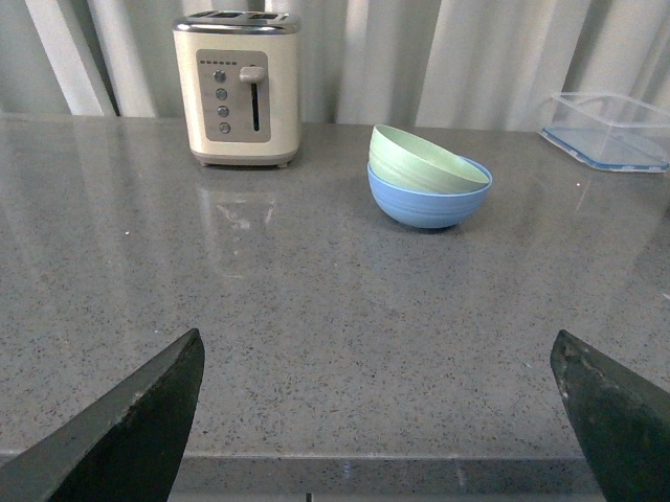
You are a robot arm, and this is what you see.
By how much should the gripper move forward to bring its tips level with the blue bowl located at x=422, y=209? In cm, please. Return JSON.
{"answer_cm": 30.4}

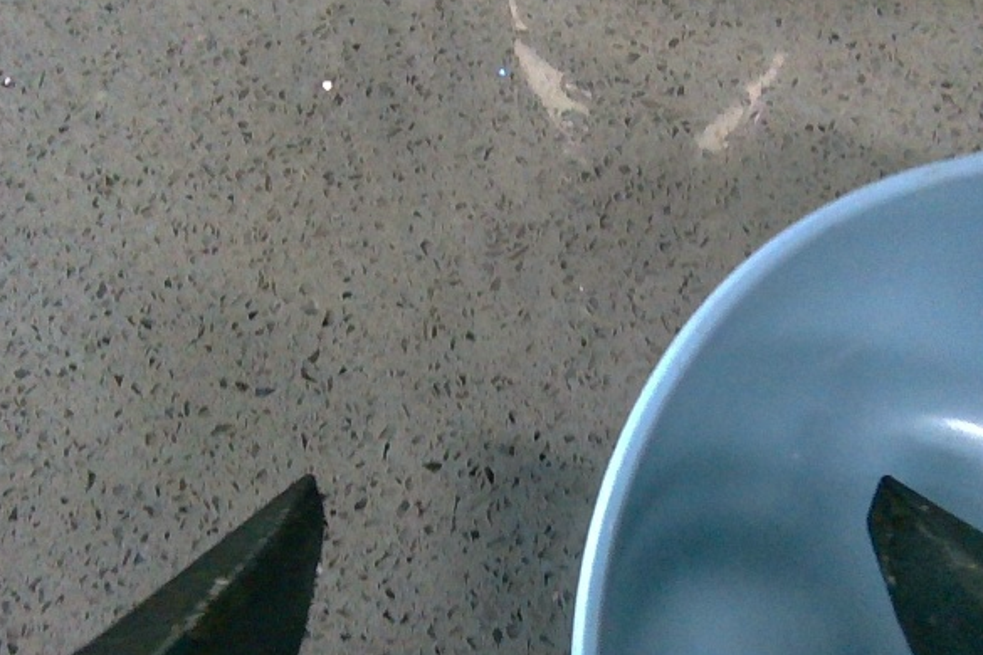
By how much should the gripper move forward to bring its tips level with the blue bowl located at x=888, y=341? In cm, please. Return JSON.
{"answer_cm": 2.4}

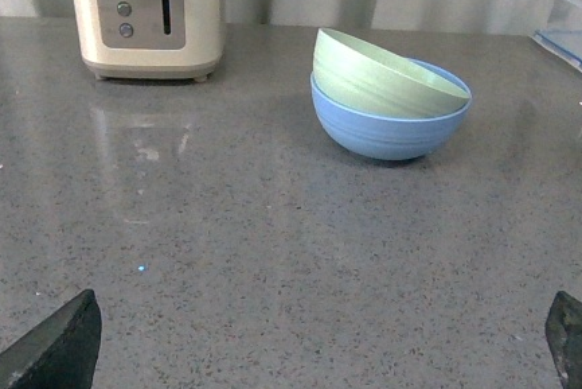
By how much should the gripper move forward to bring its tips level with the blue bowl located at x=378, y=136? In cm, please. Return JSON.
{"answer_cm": 30.3}

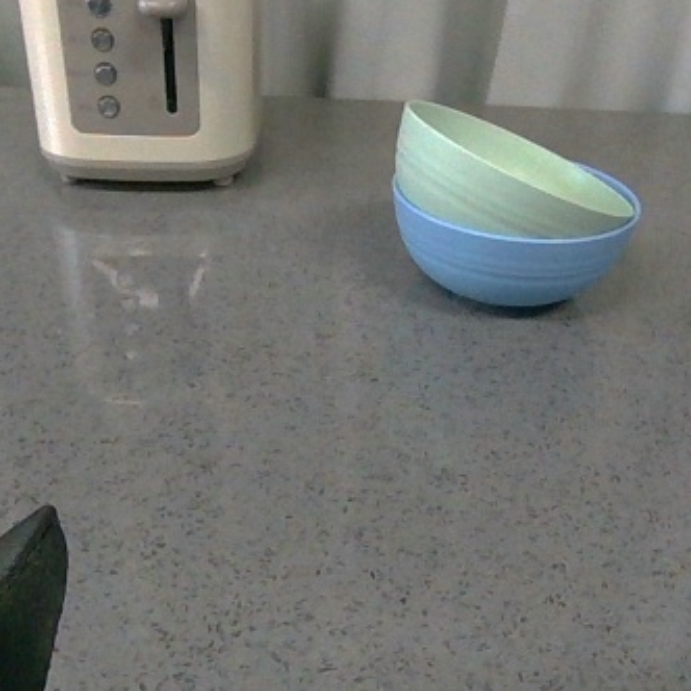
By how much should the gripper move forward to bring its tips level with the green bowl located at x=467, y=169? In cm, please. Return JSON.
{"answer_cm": 31.5}

